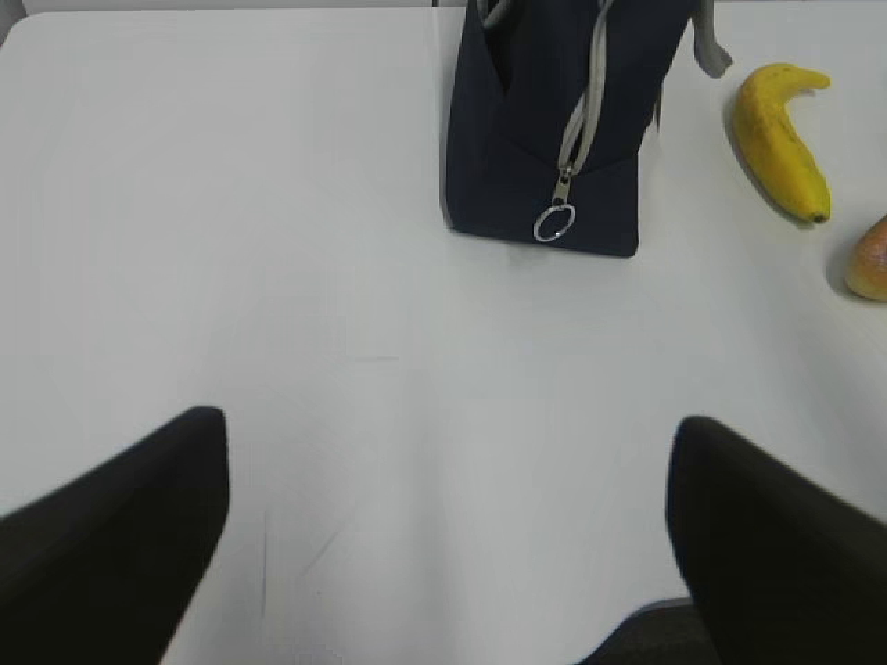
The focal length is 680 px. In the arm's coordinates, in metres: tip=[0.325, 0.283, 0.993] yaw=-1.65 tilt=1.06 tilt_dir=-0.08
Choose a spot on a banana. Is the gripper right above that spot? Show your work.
Banana: pixel (783, 139)
Going straight down, the gripper lands: below the picture
Gap right in the picture ~ 0.220 m
Gap up in the picture ~ 0.326 m
Picture right, in the arm's axes = (cos(yaw), sin(yaw)) = (cos(-1.65), sin(-1.65)) = (-0.079, -0.997)
Picture up, in the arm's axes = (-sin(yaw), cos(yaw)) = (0.997, -0.079)
Move = gap right * picture right + gap up * picture up = 0.220 * (-0.079, -0.997) + 0.326 * (0.997, -0.079) = (0.308, -0.245) m
New position = tip + move = (0.325, 0.283) + (0.308, -0.245) = (0.633, 0.038) m
Length of the move = sqrt(0.308**2 + (-0.245)**2) = 0.394 m
Lined up (within 0.02 m)? 0.394 >= 0.02, so no
